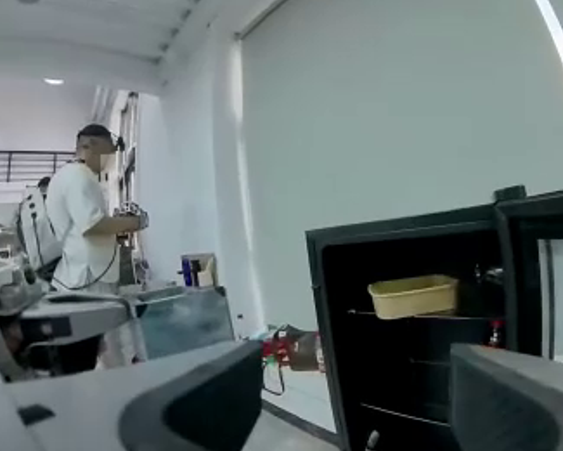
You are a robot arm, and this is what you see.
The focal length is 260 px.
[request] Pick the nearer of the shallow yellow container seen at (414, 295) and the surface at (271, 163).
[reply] shallow yellow container seen at (414, 295)
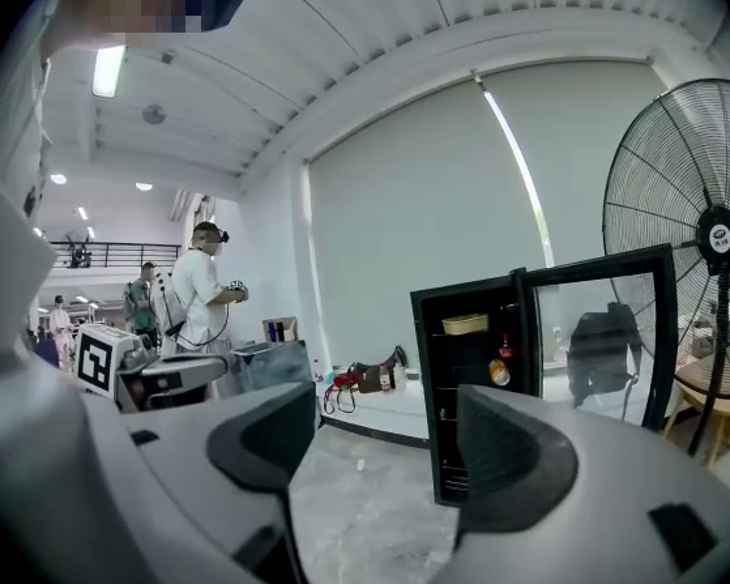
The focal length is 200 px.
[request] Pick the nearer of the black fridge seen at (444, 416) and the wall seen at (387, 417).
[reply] black fridge
